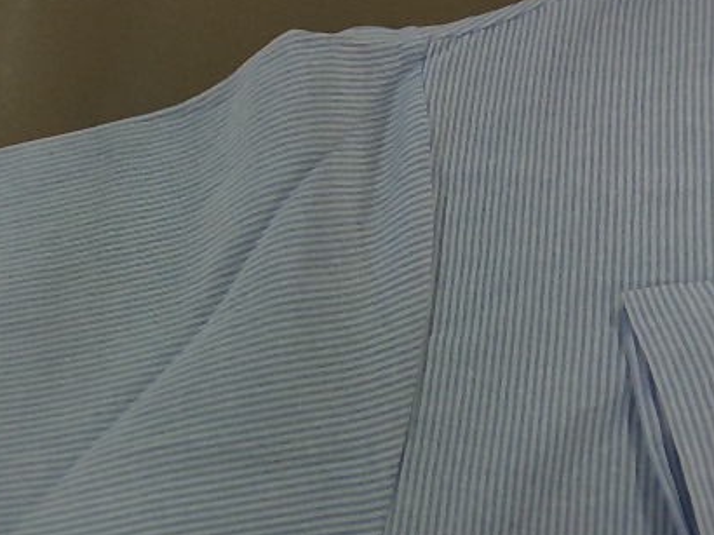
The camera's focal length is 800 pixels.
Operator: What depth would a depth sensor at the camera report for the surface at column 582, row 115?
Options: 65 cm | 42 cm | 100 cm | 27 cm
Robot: 27 cm
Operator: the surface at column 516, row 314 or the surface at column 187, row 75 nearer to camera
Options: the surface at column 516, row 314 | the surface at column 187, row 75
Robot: the surface at column 516, row 314
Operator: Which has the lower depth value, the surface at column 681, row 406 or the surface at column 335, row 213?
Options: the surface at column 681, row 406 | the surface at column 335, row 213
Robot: the surface at column 681, row 406
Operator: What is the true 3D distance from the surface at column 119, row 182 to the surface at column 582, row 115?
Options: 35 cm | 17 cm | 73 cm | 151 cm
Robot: 17 cm
